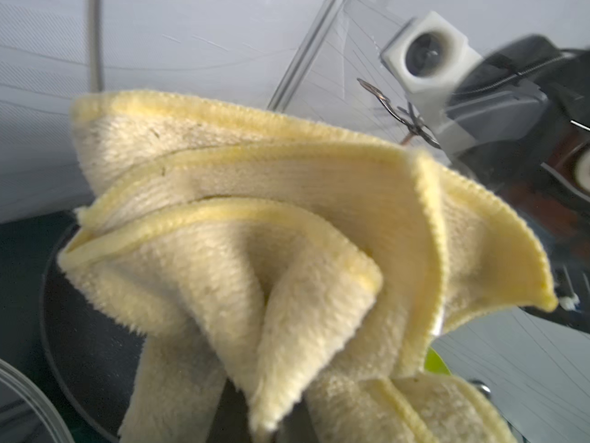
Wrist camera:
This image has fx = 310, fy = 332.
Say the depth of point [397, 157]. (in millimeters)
Approximately 70 millimeters.
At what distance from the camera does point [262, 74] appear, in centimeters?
The depth is 57.8 centimeters.
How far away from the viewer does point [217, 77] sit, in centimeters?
Roughly 48.9 centimeters.
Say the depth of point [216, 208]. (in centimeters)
I'd estimate 7.1 centimeters.
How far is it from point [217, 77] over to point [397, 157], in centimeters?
Somewhere around 49.5 centimeters.
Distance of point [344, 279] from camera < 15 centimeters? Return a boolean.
true
